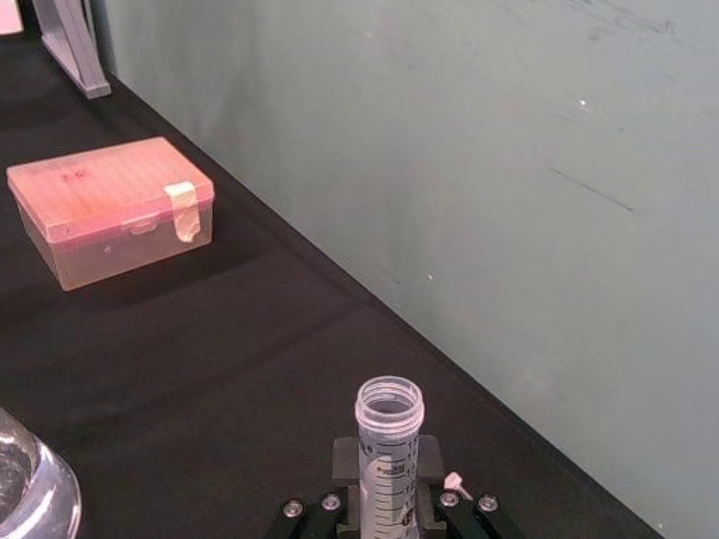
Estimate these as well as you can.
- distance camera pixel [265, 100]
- approximately 107.7 cm
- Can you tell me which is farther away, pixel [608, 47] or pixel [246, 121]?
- pixel [246, 121]
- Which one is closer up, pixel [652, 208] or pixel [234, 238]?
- pixel [234, 238]
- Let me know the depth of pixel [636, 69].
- approximately 56.1 cm
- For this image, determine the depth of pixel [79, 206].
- approximately 35.8 cm
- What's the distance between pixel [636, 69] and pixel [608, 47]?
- approximately 3.9 cm
